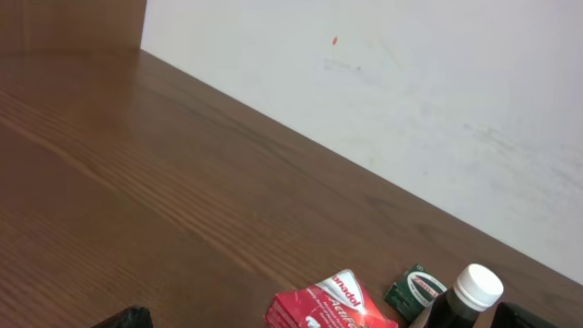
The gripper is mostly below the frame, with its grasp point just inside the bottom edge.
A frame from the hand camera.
[request] According to the camera on the gripper, do we move up or down to point at the red Panadol box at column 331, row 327? Answer in JSON.
[reply] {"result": "down"}
[request] the depth at the red Panadol box, in m? Answer in JSON.
[reply] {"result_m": 0.267}
[request] Sideways, where's the red Panadol box compared to the fingertips, in m? Answer in JSON. Positive means right.
[reply] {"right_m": 0.014}
